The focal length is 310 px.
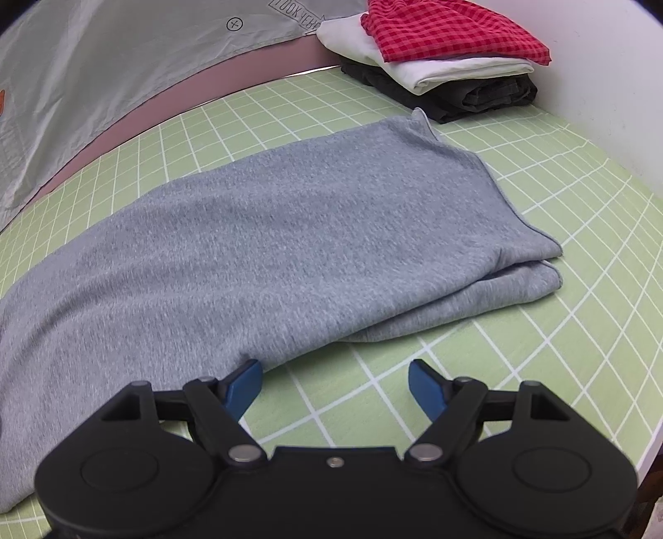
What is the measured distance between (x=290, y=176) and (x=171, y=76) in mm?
350

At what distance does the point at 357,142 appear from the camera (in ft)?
0.956

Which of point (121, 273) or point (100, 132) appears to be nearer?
point (121, 273)

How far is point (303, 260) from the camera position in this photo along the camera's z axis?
0.213 meters

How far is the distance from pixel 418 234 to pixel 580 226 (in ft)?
0.577

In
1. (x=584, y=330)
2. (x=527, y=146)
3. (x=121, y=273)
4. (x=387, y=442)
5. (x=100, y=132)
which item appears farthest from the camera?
(x=100, y=132)

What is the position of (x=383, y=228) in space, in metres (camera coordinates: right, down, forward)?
(0.034, -0.044, 0.227)

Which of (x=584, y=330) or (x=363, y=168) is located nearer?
(x=584, y=330)

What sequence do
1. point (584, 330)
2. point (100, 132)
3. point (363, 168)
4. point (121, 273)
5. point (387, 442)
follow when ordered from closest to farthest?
point (387, 442) < point (584, 330) < point (121, 273) < point (363, 168) < point (100, 132)

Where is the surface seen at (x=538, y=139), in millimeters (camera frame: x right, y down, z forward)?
(270, -199, 318)

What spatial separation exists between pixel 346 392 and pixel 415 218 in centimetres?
14.2

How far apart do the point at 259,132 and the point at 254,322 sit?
0.873 ft

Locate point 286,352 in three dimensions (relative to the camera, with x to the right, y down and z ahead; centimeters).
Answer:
(-2.7, 3.4, 15.8)

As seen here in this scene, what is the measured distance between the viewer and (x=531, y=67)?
0.281m

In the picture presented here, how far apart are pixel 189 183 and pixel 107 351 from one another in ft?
0.565

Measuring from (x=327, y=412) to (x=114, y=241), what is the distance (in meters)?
0.231

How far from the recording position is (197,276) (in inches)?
8.12

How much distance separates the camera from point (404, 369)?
0.169 m

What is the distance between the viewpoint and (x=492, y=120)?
0.341 meters

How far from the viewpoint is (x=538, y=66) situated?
33.5cm

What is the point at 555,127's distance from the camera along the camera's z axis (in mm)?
345

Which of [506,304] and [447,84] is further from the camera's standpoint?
[447,84]

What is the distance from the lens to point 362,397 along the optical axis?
16.1 cm
